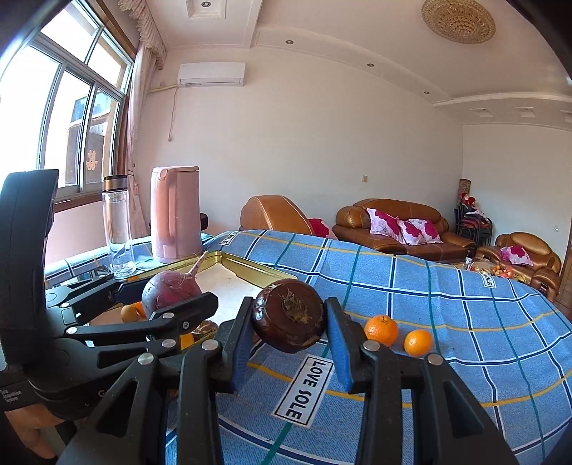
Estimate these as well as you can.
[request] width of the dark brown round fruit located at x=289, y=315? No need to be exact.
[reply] 37 millimetres.
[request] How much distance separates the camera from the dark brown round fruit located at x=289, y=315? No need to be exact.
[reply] 102 millimetres.
